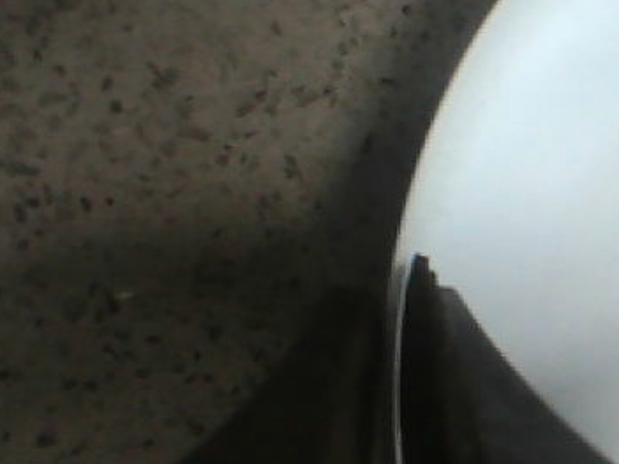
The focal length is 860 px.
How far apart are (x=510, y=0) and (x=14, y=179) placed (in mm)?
85

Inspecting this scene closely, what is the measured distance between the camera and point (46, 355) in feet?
0.418

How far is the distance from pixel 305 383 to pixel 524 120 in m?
0.074

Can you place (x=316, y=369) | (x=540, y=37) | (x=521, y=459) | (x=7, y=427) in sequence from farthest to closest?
1. (x=540, y=37)
2. (x=7, y=427)
3. (x=316, y=369)
4. (x=521, y=459)

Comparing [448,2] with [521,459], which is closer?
[521,459]

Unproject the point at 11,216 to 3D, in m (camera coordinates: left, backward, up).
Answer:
(0.041, -0.127, 0.003)

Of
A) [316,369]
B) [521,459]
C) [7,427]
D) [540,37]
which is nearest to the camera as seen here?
[521,459]

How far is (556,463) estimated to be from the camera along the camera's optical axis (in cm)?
7.7

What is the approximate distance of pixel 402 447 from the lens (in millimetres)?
120

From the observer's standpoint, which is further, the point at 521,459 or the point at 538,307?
the point at 538,307

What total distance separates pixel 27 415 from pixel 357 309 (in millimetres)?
48

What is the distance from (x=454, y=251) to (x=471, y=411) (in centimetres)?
6.0

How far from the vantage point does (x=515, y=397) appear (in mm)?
90

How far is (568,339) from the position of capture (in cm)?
15.1

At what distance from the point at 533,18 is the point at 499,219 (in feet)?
0.120

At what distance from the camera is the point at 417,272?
0.136 meters

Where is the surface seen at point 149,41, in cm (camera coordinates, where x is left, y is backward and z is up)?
(2.4, -13.3, 2.9)

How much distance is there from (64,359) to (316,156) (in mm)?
47

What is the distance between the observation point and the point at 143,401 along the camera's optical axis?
0.131 metres

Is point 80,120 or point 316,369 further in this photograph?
point 80,120

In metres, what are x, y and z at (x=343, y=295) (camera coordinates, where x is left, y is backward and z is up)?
(-0.005, -0.121, -0.009)

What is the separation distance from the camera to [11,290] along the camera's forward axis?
0.126 meters

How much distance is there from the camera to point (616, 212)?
0.506 ft
